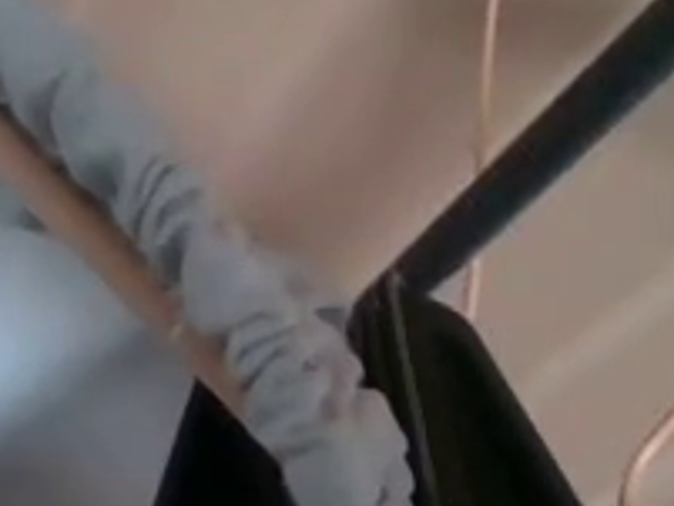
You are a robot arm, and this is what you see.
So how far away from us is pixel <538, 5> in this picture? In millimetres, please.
664 millimeters
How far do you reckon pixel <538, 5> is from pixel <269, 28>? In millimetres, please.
158 millimeters
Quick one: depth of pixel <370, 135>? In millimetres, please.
756 millimeters
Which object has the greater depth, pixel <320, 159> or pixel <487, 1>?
pixel <320, 159>
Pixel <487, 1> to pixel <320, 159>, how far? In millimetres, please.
177 millimeters
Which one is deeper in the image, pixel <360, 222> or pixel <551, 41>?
pixel <360, 222>
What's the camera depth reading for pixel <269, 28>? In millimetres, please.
657 millimeters
